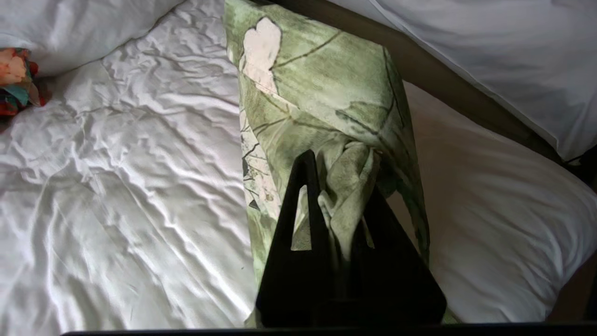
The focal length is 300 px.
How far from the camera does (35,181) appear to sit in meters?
0.547

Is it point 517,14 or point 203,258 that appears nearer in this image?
point 203,258

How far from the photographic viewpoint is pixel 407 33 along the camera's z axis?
3.759 feet

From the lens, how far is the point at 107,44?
75.2cm

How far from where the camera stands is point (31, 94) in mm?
634

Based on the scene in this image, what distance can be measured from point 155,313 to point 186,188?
0.203m

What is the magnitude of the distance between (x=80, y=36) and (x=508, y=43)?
1.176 metres

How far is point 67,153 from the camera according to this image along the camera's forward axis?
1.912 ft

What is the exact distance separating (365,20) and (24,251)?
1.355 metres

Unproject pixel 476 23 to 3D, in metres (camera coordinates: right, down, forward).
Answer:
(0.562, -0.469, 0.932)

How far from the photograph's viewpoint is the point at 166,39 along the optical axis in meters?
0.791

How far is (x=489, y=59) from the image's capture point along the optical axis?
3.173 feet

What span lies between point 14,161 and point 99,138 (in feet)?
0.529

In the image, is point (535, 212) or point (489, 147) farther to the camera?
point (489, 147)

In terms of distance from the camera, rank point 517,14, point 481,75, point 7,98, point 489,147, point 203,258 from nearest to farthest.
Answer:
point 203,258 < point 489,147 < point 7,98 < point 517,14 < point 481,75

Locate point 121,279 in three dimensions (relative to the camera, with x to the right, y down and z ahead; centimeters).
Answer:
(-25.8, 15.6, 43.3)

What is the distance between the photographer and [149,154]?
1.862 feet

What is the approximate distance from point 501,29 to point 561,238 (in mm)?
730

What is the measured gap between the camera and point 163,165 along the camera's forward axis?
55.1 centimetres

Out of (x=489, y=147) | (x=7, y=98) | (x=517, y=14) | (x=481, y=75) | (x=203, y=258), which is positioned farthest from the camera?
(x=481, y=75)

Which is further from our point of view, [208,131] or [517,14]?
[517,14]

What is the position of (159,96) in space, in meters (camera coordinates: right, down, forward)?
(-0.308, -0.168, 0.662)

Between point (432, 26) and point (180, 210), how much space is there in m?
1.034
